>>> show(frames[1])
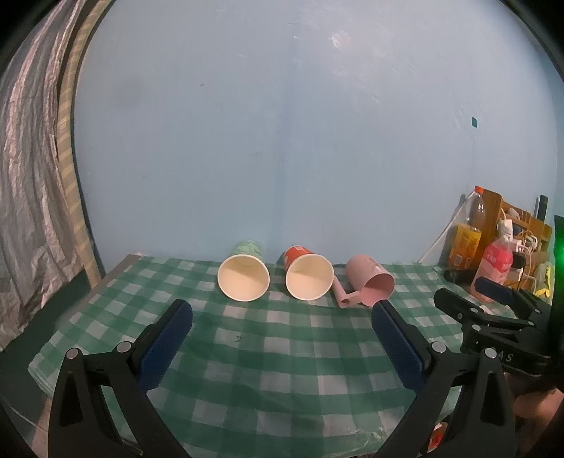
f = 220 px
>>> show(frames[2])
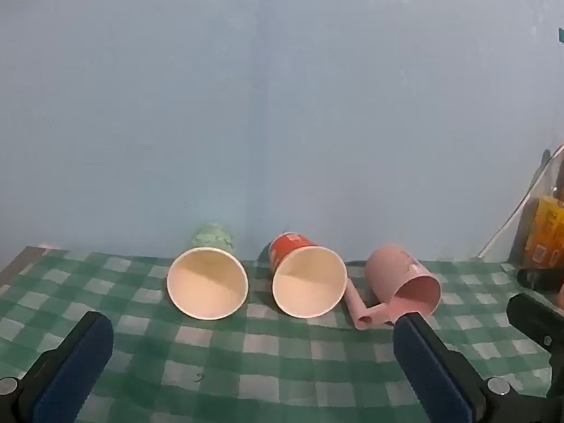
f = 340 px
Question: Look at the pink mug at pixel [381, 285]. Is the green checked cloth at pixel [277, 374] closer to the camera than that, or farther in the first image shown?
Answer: Closer

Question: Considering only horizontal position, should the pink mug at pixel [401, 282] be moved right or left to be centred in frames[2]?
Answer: Left

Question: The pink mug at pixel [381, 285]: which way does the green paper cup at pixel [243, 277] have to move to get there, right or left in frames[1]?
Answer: Right

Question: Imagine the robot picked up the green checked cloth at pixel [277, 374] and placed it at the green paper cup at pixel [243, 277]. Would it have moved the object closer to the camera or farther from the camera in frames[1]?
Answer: Farther

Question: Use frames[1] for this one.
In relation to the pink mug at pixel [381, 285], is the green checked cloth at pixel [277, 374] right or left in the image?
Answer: Left

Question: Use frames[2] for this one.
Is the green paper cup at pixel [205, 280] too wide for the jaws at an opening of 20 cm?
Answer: No

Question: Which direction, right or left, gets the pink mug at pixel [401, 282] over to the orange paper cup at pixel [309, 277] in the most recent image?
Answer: Left

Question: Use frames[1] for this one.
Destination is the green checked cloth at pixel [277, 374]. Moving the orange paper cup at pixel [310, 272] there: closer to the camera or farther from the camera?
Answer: Closer

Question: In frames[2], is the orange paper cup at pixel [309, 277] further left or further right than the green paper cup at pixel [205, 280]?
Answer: Right

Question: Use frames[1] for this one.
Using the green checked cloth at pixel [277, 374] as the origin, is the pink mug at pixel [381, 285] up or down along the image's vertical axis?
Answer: Up

